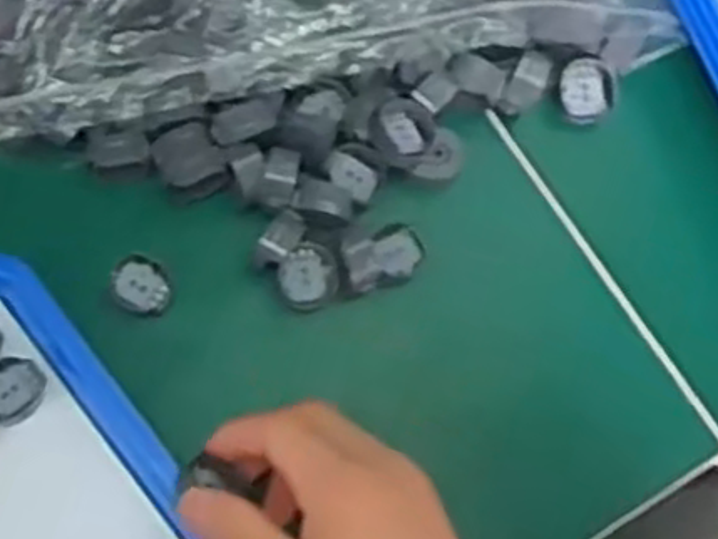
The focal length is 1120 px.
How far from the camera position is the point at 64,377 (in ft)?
1.529

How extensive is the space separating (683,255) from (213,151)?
0.749 feet

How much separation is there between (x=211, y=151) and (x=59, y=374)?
0.117 meters

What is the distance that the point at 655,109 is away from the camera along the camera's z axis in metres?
0.547

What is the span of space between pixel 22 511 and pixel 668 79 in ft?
1.159

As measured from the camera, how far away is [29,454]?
0.455 m

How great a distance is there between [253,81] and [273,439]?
0.544ft

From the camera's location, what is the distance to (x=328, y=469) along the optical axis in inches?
16.07

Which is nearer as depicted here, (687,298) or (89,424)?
(89,424)

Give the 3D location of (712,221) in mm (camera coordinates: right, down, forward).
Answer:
(162, -22, 547)

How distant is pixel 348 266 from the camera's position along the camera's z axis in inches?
19.27

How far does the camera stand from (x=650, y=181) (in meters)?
0.550

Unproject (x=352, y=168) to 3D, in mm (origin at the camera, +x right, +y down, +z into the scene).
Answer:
(-4, -46, 513)

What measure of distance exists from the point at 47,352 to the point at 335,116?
169mm

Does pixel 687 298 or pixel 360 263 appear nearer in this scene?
pixel 360 263

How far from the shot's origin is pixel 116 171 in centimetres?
49.5

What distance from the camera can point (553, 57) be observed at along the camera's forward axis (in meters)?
0.539

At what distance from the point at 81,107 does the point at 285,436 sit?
168 mm

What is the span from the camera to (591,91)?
0.539 meters

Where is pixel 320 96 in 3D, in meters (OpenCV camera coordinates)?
(-0.018, -0.080, 0.517)
